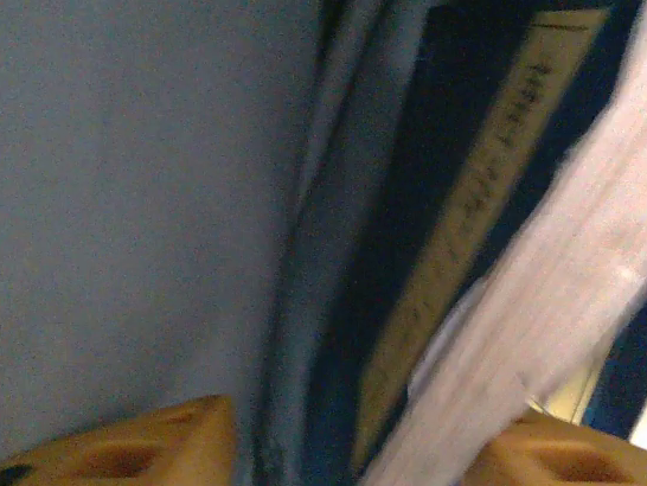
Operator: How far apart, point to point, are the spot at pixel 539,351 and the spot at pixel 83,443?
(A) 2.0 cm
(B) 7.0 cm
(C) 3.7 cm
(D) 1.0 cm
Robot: B
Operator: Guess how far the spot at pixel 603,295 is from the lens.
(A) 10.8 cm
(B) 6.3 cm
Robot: B
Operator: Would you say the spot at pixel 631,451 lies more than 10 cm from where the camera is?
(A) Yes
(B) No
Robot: B
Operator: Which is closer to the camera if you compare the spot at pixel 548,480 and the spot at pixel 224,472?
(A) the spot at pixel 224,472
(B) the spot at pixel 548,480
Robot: B
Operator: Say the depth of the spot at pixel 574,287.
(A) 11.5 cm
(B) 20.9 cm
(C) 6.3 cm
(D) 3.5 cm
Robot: C
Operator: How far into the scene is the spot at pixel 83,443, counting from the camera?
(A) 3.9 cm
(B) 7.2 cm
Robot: B
